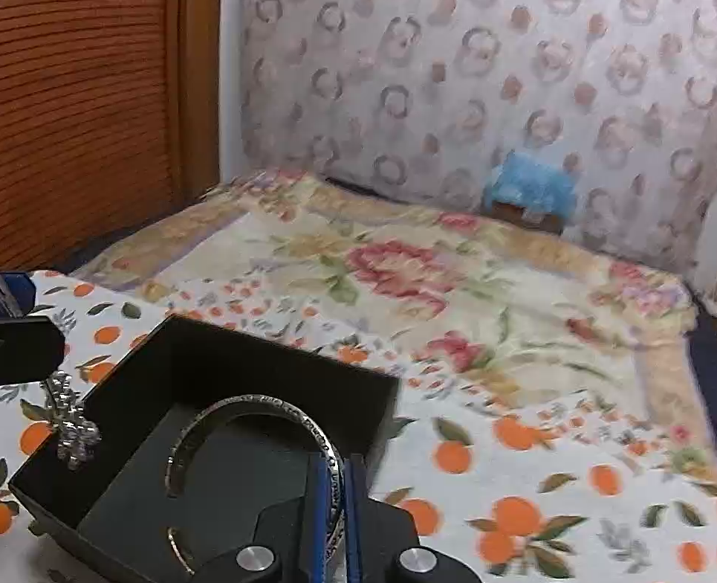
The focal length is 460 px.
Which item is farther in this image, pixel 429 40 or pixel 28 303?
pixel 429 40

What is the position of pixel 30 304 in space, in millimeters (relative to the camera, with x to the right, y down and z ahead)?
(-112, 0, 129)

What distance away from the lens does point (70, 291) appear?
346 millimetres

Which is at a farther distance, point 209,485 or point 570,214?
point 570,214

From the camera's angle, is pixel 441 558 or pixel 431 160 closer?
pixel 441 558

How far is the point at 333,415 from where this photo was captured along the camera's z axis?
0.218 meters

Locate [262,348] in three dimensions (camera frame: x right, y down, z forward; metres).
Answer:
(-0.047, 0.027, 0.218)

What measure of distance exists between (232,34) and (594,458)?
2.285m

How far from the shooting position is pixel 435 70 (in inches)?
69.88

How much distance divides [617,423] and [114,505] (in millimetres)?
731

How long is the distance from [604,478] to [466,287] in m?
0.799

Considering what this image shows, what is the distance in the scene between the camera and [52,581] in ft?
0.477

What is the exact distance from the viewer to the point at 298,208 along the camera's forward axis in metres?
1.281

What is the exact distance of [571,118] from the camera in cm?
167.2

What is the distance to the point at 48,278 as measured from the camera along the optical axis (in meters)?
0.364

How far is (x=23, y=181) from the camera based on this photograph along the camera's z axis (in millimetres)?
758

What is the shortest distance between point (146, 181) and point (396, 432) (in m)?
1.150

